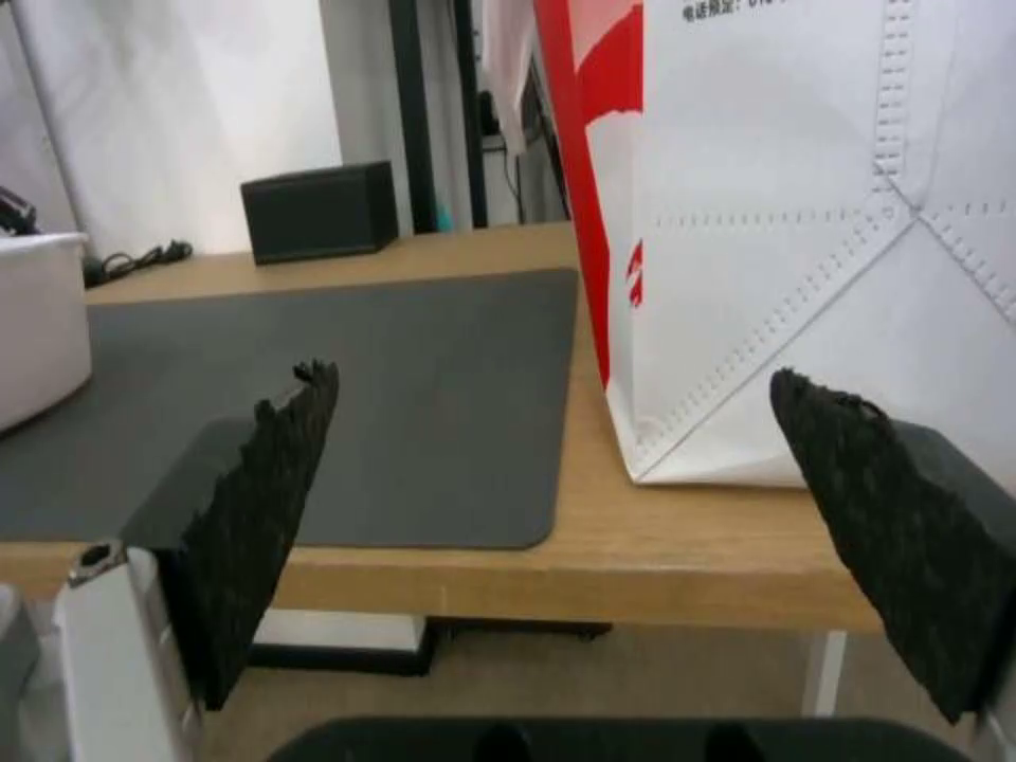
* **the black tissue box measured length (centimetres):** 22.7
* **Euclidean the bag at 792,167–the black tissue box at 323,213 (centimetres):** 71.3
